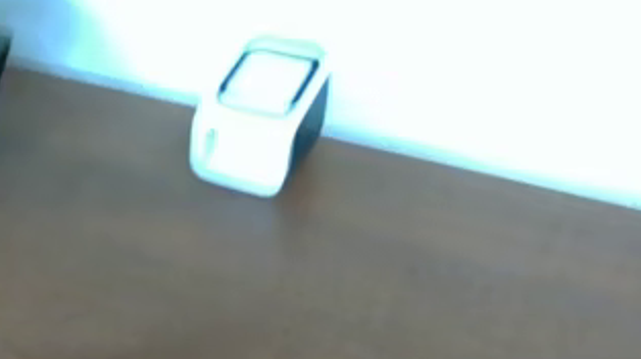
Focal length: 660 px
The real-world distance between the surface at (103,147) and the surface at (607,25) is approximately 17.6 inches.
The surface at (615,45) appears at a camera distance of 22.3 inches.
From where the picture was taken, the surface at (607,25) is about 22.2 inches away.
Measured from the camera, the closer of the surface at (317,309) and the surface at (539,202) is the surface at (317,309).
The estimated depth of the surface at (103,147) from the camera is 24.3 inches.
